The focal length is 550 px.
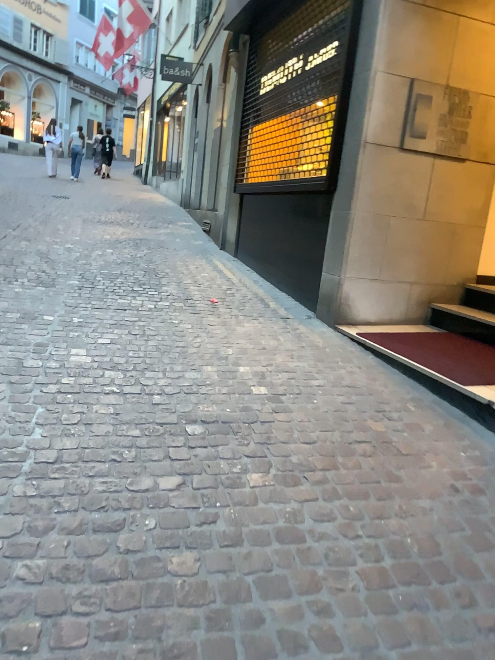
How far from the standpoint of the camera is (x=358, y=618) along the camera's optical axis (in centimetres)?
149

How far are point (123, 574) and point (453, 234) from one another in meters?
3.86

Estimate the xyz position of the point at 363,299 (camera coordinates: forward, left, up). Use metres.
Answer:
(4.38, -0.94, 0.19)

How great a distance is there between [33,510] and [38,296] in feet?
8.82

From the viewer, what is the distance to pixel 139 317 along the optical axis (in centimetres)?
397

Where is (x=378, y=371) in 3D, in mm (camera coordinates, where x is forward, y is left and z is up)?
(3406, -826, -303)

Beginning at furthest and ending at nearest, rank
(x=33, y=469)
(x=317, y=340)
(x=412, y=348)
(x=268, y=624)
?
(x=317, y=340)
(x=412, y=348)
(x=33, y=469)
(x=268, y=624)

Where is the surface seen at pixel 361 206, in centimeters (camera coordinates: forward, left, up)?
(423, -89, 90)

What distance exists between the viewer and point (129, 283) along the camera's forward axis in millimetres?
4895

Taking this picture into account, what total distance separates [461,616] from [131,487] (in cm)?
112

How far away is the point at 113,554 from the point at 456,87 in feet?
13.4

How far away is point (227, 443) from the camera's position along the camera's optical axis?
2.34m

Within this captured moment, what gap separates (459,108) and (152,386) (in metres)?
3.23

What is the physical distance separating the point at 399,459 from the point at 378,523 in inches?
19.6

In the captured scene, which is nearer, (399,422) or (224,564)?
(224,564)

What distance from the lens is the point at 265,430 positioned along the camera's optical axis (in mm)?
2490

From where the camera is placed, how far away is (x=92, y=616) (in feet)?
4.58

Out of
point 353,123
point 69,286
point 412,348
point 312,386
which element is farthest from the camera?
point 69,286

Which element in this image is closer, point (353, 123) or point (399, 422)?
point (399, 422)

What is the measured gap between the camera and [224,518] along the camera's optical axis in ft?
6.05

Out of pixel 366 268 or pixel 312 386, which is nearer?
pixel 312 386

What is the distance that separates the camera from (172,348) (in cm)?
342

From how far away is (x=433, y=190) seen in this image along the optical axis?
4336mm
